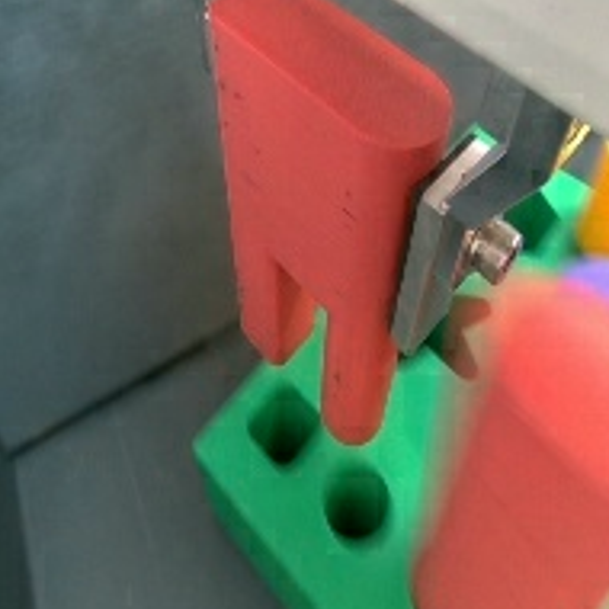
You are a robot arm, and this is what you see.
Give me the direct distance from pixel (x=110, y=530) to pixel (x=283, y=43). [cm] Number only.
20.0

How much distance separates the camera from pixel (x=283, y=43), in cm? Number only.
12.0

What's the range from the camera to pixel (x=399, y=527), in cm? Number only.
18.9

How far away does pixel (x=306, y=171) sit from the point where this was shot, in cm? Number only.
12.4

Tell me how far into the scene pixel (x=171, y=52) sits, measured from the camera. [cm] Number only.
27.6

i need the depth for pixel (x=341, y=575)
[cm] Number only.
18.1

